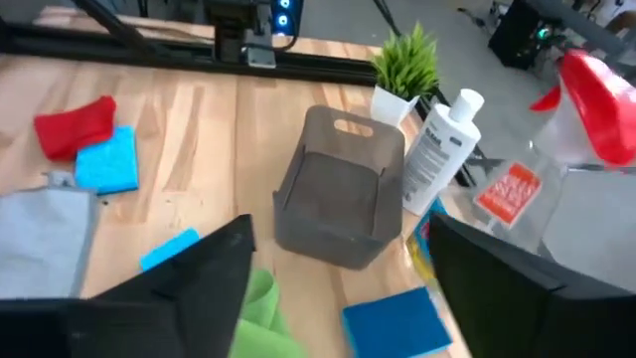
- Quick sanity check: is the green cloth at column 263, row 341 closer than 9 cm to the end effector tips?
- Nope
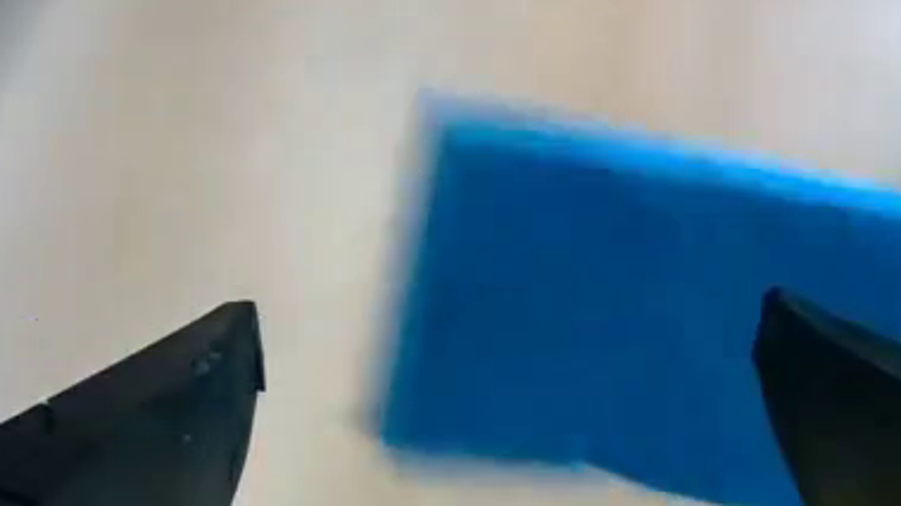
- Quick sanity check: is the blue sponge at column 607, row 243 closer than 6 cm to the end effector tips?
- Yep
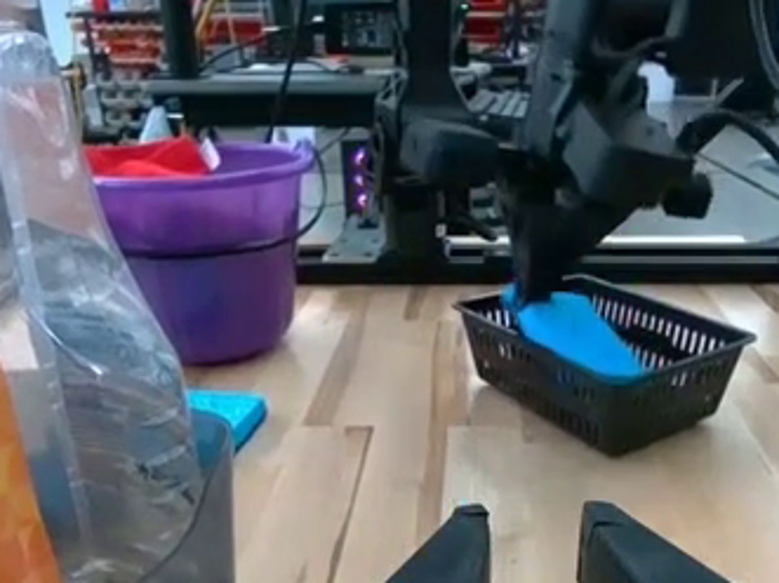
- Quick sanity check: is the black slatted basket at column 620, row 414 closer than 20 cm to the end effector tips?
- Nope
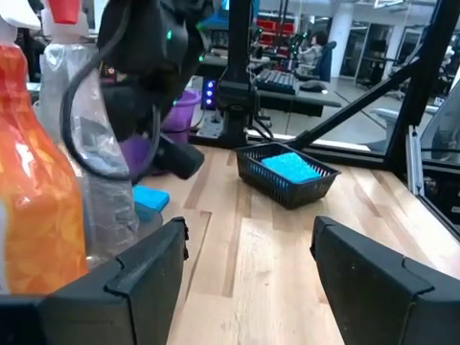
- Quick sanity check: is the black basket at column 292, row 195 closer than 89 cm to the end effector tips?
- Yep
